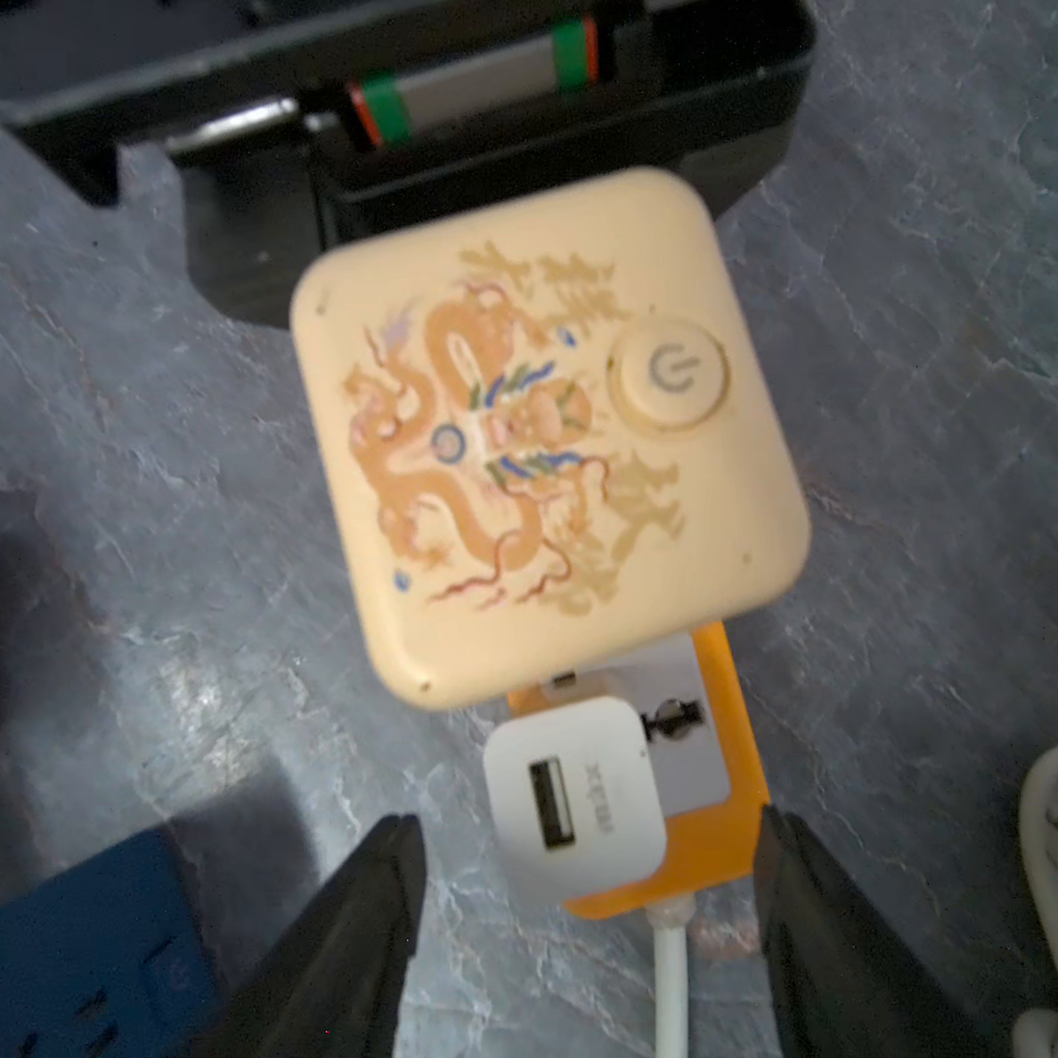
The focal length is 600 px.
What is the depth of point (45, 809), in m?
0.143
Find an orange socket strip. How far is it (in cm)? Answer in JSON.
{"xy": [717, 844], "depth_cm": 11.8}
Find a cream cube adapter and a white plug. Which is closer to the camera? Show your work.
Cream cube adapter: at (537, 440), depth ≈ 6.7 cm
White plug: at (576, 790), depth ≈ 8.9 cm
Compare the depths: 6.7 < 8.9
Closer to the camera: cream cube adapter
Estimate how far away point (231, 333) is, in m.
0.164
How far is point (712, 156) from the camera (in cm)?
8.9
